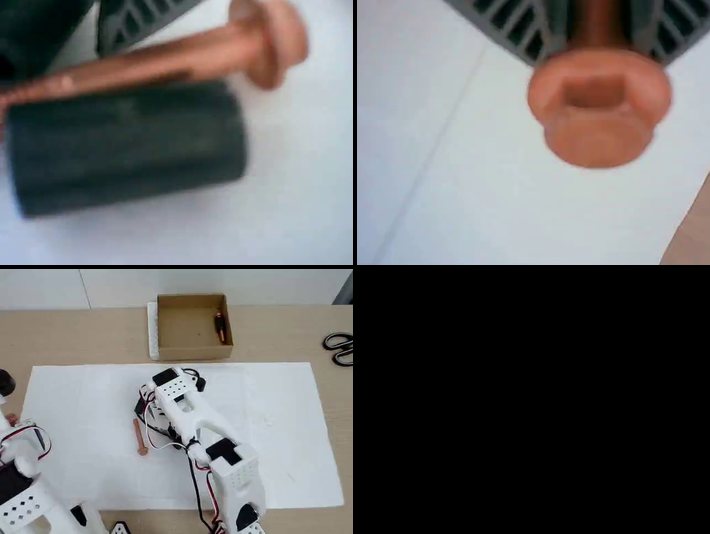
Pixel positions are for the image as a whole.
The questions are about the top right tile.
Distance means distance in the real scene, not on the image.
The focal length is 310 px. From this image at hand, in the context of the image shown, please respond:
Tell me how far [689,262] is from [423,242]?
0.22 meters

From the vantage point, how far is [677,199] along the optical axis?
254 millimetres

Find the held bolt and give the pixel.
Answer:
[599, 110]

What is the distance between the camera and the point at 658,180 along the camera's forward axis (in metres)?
0.26

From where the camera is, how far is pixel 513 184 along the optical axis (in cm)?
26.5

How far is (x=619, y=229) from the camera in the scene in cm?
25.1

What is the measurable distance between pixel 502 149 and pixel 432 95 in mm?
86

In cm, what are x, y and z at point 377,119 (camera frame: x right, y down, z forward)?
(-14.8, -1.3, 28.9)

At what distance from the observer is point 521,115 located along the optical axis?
0.28 m

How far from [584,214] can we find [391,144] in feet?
0.61

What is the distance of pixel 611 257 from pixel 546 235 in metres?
0.05

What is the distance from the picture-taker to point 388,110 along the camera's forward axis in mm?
291

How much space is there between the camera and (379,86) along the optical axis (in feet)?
0.98

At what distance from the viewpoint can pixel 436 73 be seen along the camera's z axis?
0.30 metres

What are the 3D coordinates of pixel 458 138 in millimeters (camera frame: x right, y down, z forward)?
(-68, 5, 278)
